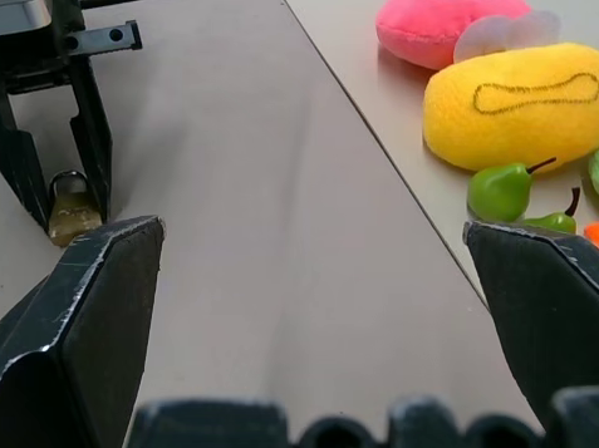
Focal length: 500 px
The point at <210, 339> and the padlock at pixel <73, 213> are 3 in apart.
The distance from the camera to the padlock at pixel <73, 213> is 8 in.
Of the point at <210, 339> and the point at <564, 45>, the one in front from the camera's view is the point at <210, 339>.
